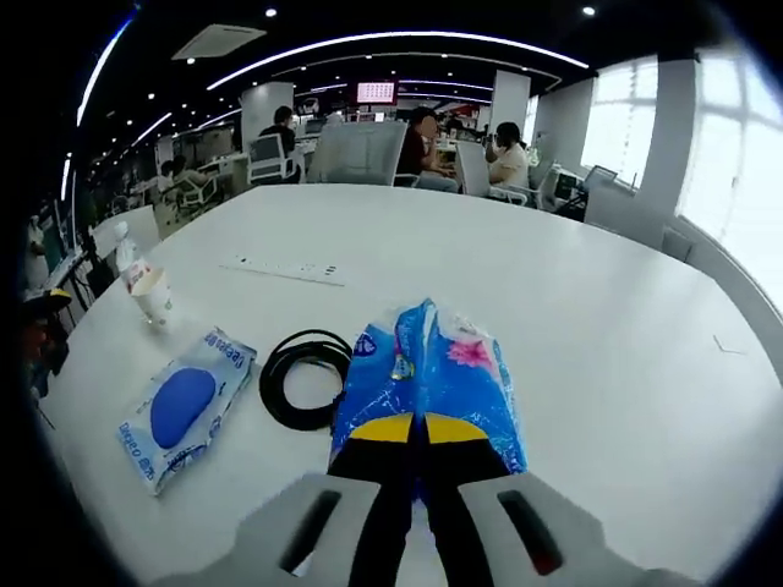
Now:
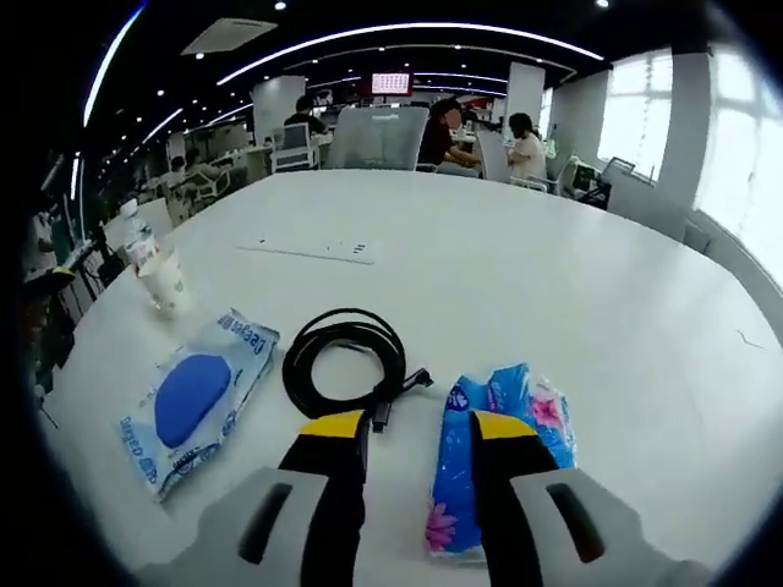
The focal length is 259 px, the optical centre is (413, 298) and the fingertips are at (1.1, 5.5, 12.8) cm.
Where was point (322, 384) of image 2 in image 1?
[292, 395]
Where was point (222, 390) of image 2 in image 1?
[208, 399]
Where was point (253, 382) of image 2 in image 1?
[235, 392]
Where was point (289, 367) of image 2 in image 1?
[264, 380]
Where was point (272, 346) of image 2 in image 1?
[250, 362]
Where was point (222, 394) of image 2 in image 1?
[208, 402]
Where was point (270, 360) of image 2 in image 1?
[249, 373]
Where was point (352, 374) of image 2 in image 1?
[317, 387]
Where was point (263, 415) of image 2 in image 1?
[243, 420]
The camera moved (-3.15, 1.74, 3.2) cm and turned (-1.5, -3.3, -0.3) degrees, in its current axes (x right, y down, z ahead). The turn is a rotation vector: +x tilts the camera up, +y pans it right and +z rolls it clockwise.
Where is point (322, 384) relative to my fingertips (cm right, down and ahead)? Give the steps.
Match in image 1: (292, 395)
Lens distortion: too large to triangulate
Depth ≈ 21.0 cm
Right of the camera ≈ -8.0 cm
Down from the camera ≈ 7.6 cm
From the fingertips = (right, down, depth) − fingertips = (-8.0, 7.6, 21.0) − (1.1, 5.5, 12.8) = (-9.1, 2.1, 8.2) cm
Between the fingers? no
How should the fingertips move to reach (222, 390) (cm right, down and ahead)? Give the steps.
Match in image 1: (208, 399)
Lens distortion: too large to triangulate
Depth ≈ 17.8 cm
Right of the camera ≈ -17.6 cm
Down from the camera ≈ 8.5 cm
From the fingertips = (right, down, depth) − fingertips = (-17.6, 8.5, 17.8) − (1.1, 5.5, 12.8) = (-18.7, 3.0, 5.0) cm
Between the fingers? no
